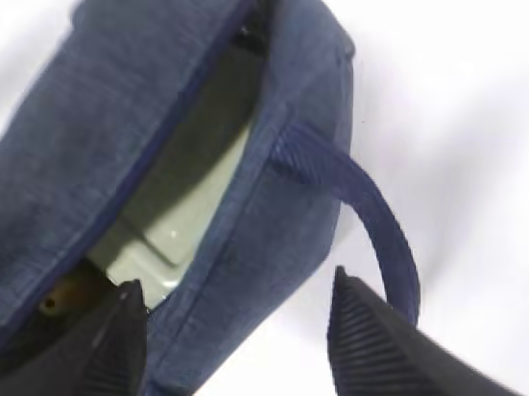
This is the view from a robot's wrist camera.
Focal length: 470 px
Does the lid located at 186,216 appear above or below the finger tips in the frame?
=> above
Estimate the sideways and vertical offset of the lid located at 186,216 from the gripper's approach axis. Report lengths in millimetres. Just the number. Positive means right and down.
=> [-23, 25]
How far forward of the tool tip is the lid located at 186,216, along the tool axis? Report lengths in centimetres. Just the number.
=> 11.2
